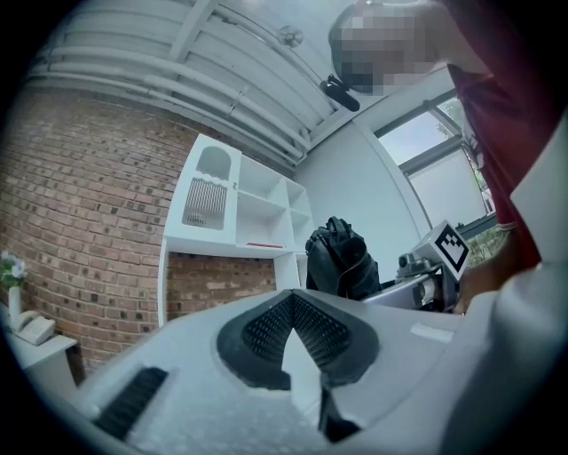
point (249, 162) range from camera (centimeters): 92.1
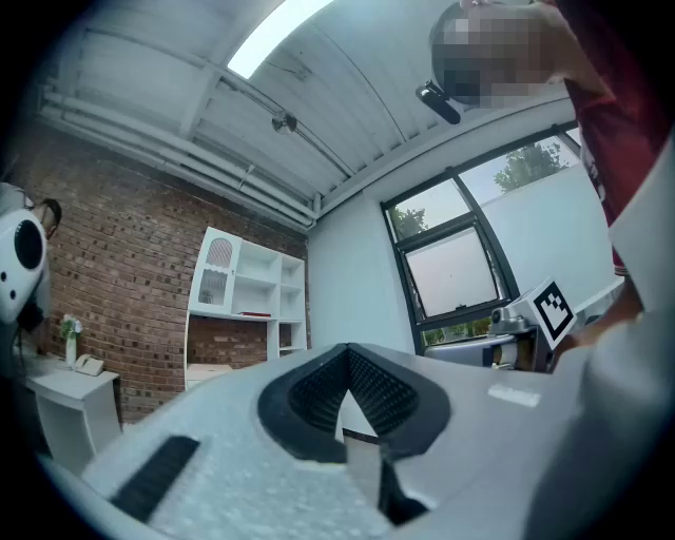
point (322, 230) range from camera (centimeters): 222.6
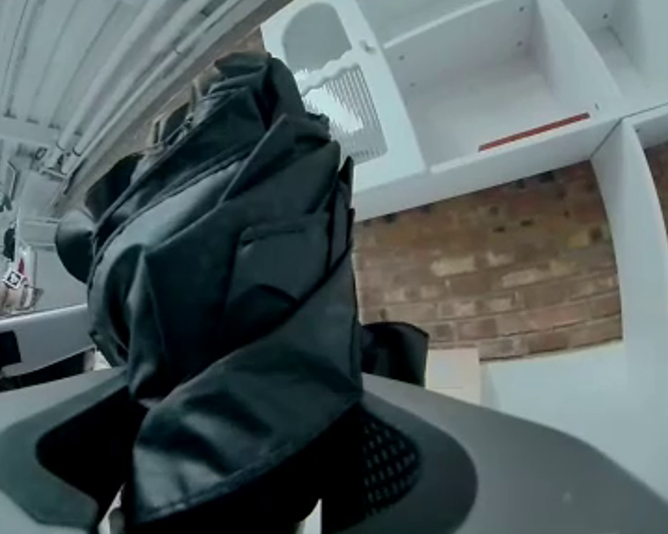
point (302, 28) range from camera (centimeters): 66.9
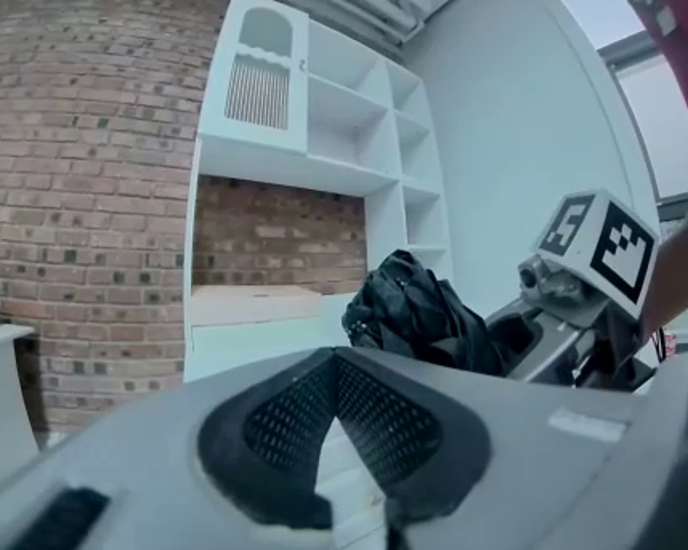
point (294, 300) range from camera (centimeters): 60.7
